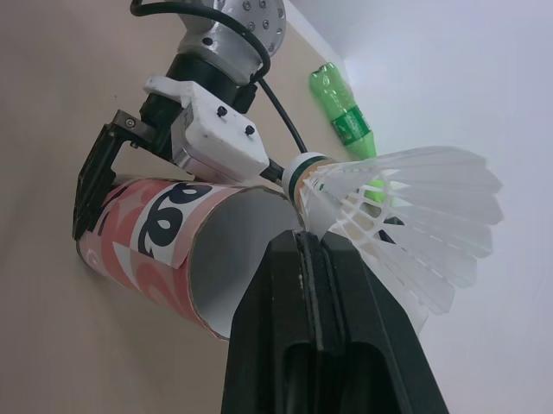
measured depth of the point at [357, 71]: 0.89 m
the point at [436, 251] / the point at [357, 71] distance: 0.87 m
the point at [397, 247] camera depth: 0.12 m
lens-to-point at [436, 251] distance: 0.11 m
the point at [345, 223] depth estimate: 0.11 m
lens-to-point at [174, 140] distance: 0.18 m
foreground pick, the point at [515, 385] vs the point at [137, 279]: the point at [137, 279]
